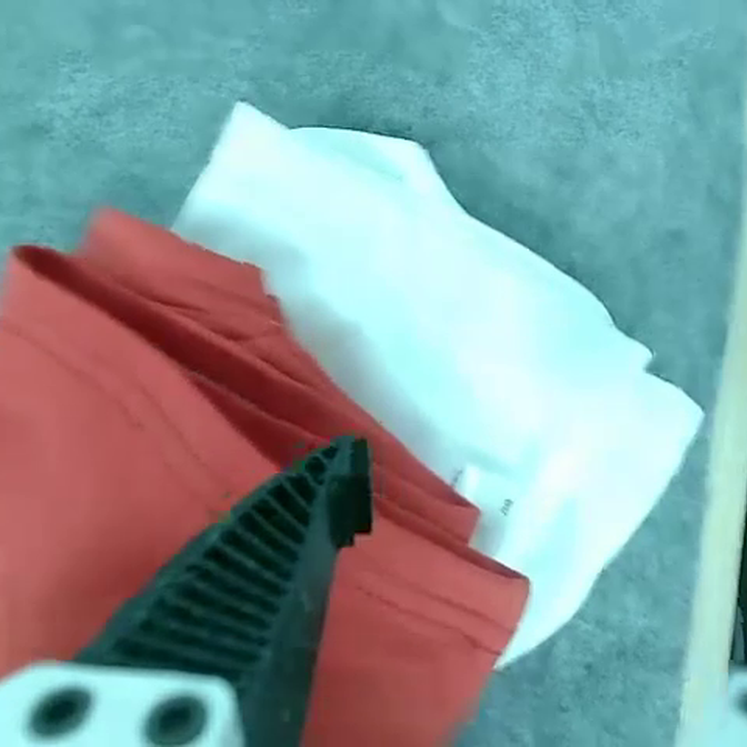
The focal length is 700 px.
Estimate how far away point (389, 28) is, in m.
0.208
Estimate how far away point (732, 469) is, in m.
0.187
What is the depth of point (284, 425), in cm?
16.1
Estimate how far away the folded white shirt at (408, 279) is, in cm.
19.2
